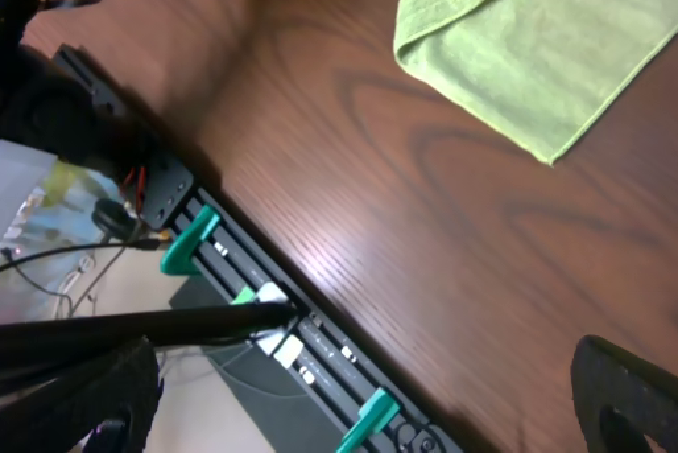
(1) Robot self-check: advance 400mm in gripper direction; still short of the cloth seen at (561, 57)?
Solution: Nope
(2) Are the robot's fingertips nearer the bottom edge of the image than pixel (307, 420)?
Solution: Nope
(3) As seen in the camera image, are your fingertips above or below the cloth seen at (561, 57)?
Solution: Below
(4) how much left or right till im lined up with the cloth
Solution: Right 162mm
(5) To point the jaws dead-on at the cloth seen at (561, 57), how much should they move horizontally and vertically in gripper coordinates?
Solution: Right 162mm and up 43mm
